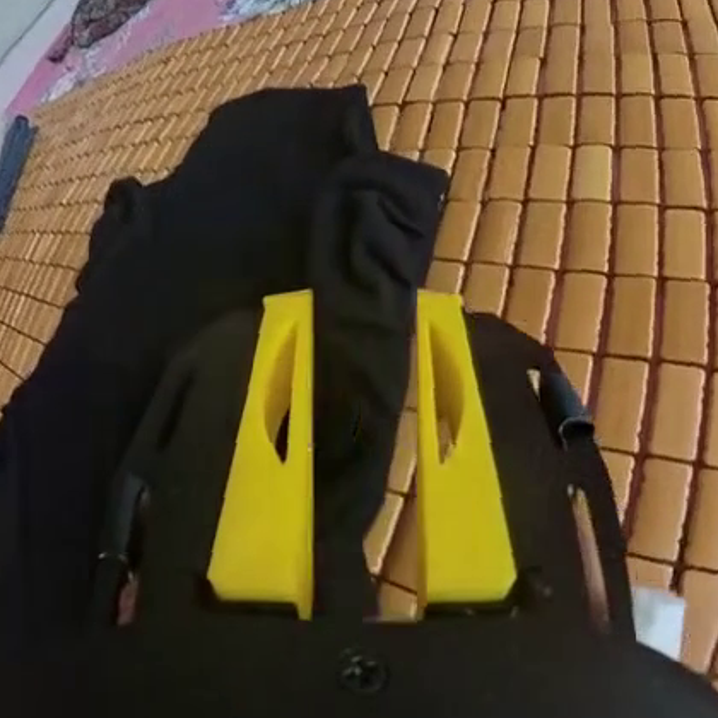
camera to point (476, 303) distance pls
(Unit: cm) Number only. 23.4
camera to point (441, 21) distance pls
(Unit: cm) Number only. 31.9
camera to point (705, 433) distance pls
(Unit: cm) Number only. 16.6
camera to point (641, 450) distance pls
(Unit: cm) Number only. 17.7
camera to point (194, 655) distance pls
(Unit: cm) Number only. 5.0
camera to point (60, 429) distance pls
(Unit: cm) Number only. 32.1
